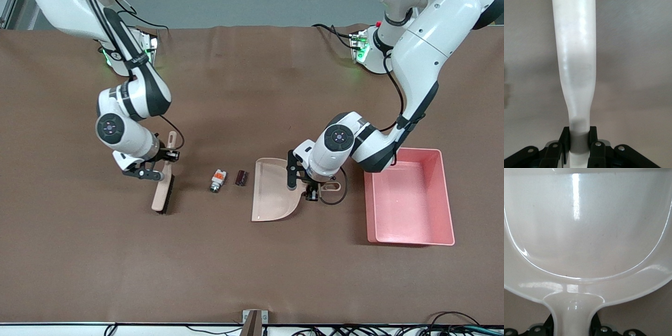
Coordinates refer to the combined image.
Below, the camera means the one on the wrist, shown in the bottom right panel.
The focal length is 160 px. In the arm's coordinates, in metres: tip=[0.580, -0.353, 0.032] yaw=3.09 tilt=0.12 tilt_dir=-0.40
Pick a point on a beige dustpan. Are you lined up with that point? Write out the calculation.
Beige dustpan: at (587, 232)
Spot straight below the gripper: (574, 323)
Error right in the picture ≈ 0.013 m
Error up in the picture ≈ 0.096 m
Picture right, in the arm's axes = (cos(yaw), sin(yaw)) = (cos(3.09), sin(3.09)) = (-0.999, 0.052)
Picture up, in the arm's axes = (-sin(yaw), cos(yaw)) = (-0.052, -0.999)
Move = error right * picture right + error up * picture up = 0.013 * (-0.999, 0.052) + 0.096 * (-0.052, -0.999) = (-0.018, -0.095) m
Goal = tip + move = (0.580, -0.353) + (-0.018, -0.095) = (0.562, -0.448) m
Length of the move = sqrt((-0.018)^2 + (-0.095)^2) = 0.097 m
Lined up (within 0.02 m)? 0.097 >= 0.02, so no
